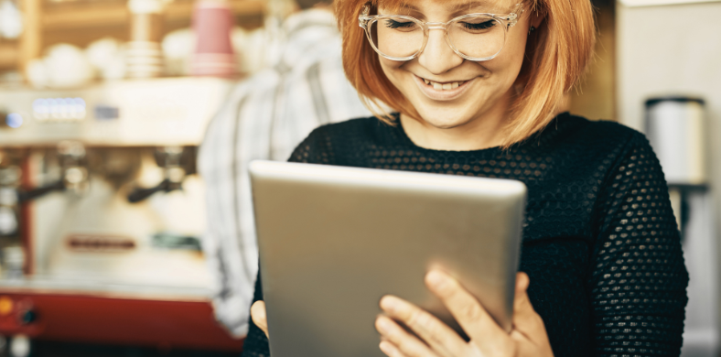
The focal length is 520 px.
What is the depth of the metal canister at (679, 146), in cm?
127.8
